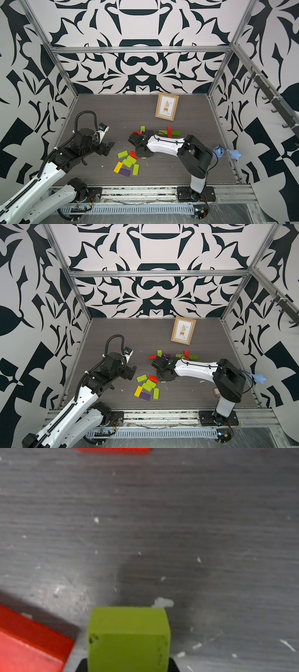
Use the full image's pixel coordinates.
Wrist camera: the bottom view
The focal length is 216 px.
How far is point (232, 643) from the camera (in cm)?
10.5
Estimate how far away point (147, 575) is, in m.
0.099
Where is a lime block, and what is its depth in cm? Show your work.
Pixel: (128, 634)
Edge pixels: (88, 671), (167, 671)
Size in the image = 167 - 88 = 79 px
Actual size: about 2.8 cm
Depth = focal length * actual size / size in the image = 216 * 2.8 / 79 = 7.7 cm
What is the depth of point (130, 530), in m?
0.095
